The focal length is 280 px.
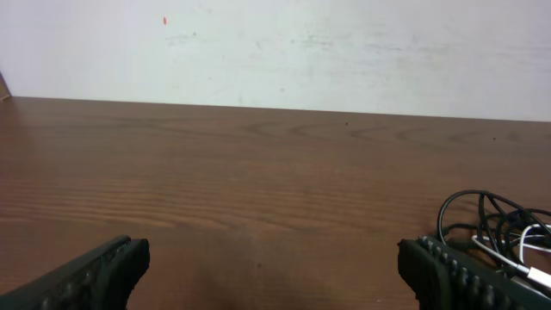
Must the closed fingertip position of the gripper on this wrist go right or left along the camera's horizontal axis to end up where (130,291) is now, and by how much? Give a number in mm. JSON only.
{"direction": "left", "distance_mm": 43}

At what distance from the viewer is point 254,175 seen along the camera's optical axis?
40.4 centimetres

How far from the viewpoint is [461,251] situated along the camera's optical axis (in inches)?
11.77

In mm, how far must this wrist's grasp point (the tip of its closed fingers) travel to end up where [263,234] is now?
222

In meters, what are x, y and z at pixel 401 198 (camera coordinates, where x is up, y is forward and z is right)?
(-0.058, 0.374, 0.166)

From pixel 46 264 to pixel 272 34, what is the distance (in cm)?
47.6

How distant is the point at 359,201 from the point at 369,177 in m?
0.059

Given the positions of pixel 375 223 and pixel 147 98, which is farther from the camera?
pixel 147 98

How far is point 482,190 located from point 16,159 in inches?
26.69

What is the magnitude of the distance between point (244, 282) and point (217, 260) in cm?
3.8

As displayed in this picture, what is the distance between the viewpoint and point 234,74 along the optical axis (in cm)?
57.0

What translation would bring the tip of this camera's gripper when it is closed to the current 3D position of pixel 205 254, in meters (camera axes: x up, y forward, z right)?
(-0.067, 0.189, -0.073)

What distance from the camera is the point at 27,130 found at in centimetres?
48.1

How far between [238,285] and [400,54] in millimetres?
517

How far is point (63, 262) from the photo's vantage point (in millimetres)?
267

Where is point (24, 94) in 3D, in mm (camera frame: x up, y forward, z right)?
(130, 587, -538)

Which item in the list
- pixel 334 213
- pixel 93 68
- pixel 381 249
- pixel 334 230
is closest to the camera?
pixel 381 249

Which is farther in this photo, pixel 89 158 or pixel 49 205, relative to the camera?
pixel 89 158

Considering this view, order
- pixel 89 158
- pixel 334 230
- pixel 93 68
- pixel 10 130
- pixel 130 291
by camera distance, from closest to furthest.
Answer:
pixel 130 291 → pixel 334 230 → pixel 89 158 → pixel 10 130 → pixel 93 68

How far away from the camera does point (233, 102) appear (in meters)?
0.602

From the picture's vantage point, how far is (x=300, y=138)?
504 millimetres

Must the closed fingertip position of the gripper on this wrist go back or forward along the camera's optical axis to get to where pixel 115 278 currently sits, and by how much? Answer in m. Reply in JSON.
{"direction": "back", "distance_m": 0.021}

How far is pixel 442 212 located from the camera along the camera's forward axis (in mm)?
337

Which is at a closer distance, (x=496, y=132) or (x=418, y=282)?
(x=418, y=282)

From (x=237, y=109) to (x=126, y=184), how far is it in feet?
0.945

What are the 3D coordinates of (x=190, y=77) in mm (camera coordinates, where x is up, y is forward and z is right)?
(161, 573, -179)

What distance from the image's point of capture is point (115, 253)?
0.076 meters
